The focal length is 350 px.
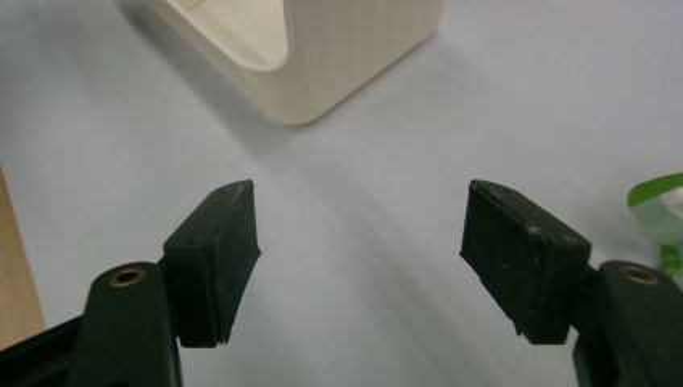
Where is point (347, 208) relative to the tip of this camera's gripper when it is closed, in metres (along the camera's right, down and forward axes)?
(-0.006, 0.001, 0.057)

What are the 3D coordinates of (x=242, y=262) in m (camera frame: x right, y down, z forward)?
(-0.024, 0.017, 0.087)

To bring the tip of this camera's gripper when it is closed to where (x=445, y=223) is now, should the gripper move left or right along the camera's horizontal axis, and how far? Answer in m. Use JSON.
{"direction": "right", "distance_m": 0.039}

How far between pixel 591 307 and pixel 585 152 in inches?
5.22

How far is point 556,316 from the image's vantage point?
0.236 feet

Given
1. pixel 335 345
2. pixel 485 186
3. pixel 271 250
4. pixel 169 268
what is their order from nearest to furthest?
pixel 169 268 → pixel 485 186 → pixel 335 345 → pixel 271 250

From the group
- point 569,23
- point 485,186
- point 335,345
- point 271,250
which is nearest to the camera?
point 485,186

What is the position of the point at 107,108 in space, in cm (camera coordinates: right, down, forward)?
(-15.5, -5.6, 23.0)

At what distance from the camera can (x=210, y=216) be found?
79 millimetres

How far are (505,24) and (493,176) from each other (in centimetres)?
11.9

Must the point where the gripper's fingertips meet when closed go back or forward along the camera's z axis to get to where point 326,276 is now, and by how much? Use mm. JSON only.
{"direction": "forward", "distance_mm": 41}

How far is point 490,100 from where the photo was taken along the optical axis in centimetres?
19.3

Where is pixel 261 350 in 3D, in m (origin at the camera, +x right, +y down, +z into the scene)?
(-0.032, 0.064, 0.141)

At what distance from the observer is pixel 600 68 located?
0.20m

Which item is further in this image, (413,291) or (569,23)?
(569,23)

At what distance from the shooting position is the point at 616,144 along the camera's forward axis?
0.557 ft

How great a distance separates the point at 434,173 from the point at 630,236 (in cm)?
8.5

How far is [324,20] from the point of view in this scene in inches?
5.66

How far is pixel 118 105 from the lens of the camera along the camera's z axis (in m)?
0.23

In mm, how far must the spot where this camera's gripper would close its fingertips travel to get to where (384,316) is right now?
53

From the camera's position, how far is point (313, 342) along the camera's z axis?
14.0 centimetres

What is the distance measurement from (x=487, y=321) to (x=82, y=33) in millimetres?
350

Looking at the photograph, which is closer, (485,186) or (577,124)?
(485,186)

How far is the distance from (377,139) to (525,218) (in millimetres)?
119

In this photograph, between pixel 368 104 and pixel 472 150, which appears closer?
pixel 472 150

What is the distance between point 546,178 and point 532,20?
122 mm

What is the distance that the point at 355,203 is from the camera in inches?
6.70
